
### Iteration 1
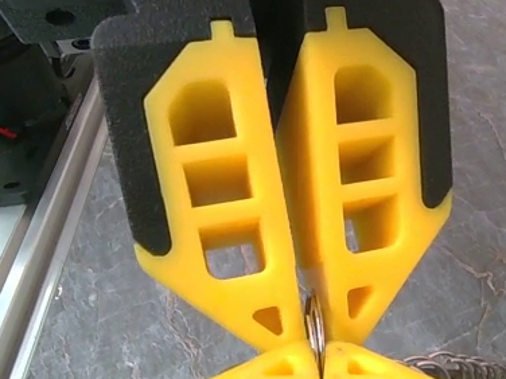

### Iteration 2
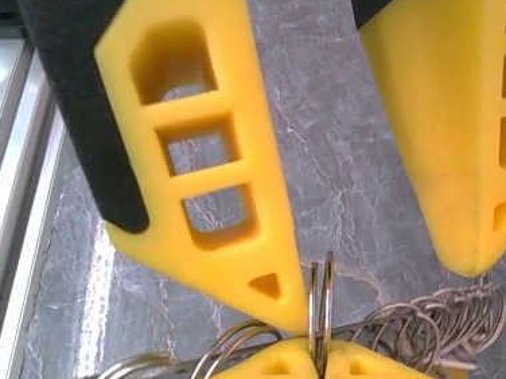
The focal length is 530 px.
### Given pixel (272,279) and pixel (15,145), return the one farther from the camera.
Pixel (15,145)

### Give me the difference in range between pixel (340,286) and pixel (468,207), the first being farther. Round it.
17 centimeters

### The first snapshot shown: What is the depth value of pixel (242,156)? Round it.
9 centimeters

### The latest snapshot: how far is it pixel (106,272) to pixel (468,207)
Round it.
22 centimeters

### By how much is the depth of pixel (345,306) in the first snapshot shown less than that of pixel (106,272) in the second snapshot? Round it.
18 centimeters

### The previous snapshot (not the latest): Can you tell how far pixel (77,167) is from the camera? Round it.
40 centimeters

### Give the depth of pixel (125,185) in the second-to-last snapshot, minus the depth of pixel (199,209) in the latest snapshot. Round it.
-20 centimeters

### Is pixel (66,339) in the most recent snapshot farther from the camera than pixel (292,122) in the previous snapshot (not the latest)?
Yes

